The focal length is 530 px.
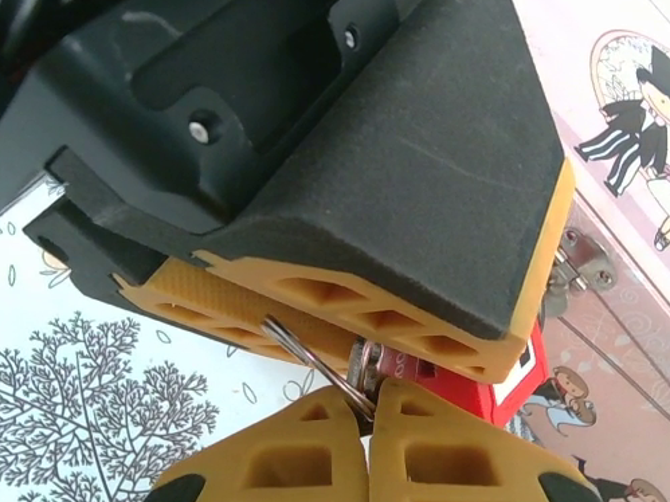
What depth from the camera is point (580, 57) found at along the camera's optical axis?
0.20 m

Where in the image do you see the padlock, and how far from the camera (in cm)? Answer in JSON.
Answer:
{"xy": [525, 387], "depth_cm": 11.9}

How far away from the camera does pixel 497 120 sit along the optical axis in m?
0.07

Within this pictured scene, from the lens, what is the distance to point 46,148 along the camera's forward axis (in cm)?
5.2

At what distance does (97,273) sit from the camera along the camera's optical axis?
0.09 meters

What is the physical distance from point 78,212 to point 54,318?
10.0 cm

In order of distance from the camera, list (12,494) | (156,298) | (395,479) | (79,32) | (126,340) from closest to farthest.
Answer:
1. (79,32)
2. (395,479)
3. (156,298)
4. (12,494)
5. (126,340)

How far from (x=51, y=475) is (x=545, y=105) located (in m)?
0.15

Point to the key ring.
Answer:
(290, 346)

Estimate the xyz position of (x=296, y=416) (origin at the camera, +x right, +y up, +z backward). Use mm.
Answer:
(-6, -25, -81)

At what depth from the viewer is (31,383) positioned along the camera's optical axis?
154 mm

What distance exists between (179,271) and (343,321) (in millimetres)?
28

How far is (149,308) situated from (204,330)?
0.01 meters

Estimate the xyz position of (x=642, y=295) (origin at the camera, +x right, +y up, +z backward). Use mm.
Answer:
(92, -14, -154)

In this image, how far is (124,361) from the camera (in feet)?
0.55

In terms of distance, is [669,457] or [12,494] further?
[669,457]

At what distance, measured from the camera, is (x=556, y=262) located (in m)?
0.16

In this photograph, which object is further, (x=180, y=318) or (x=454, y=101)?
(x=180, y=318)

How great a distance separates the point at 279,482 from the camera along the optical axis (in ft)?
0.25
